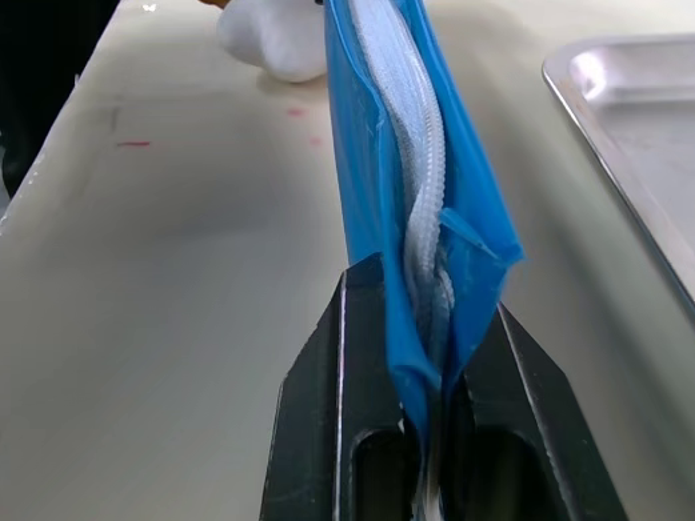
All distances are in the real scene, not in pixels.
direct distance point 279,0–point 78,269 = 16 cm
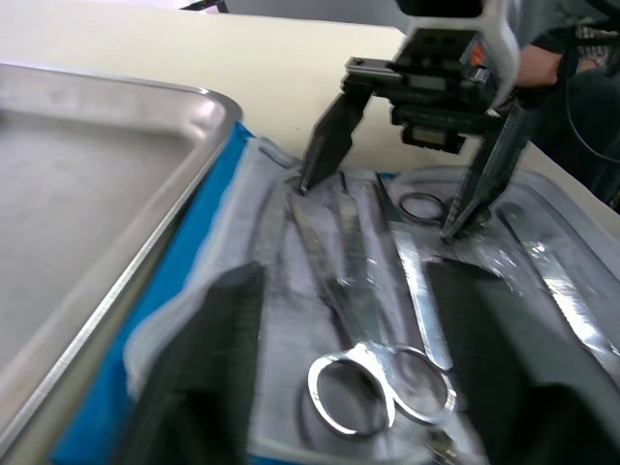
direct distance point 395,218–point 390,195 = 2 cm
